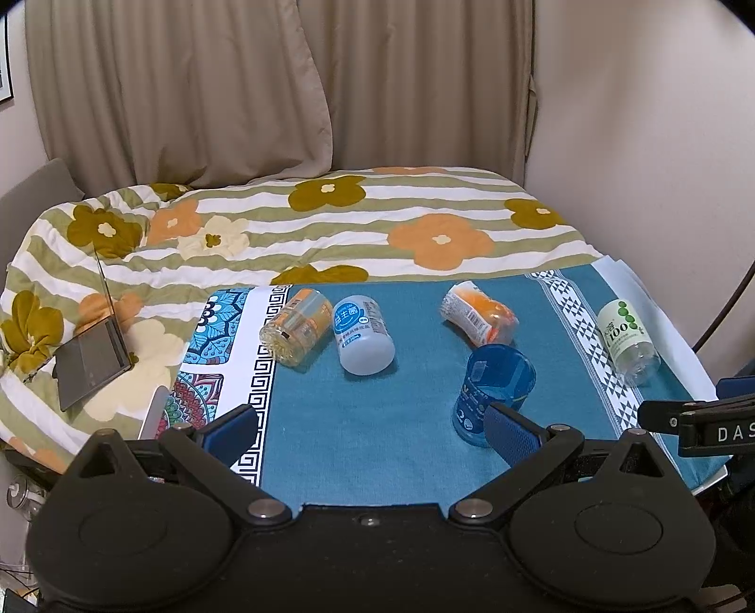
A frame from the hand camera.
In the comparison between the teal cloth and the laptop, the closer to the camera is the teal cloth.
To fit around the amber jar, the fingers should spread 0.058 m.
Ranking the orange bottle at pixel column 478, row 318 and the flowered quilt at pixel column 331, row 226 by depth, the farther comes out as the flowered quilt.
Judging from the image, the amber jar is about 0.092 m long.
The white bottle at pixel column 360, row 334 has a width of 0.056 m.
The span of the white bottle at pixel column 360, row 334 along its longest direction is 0.093 m.
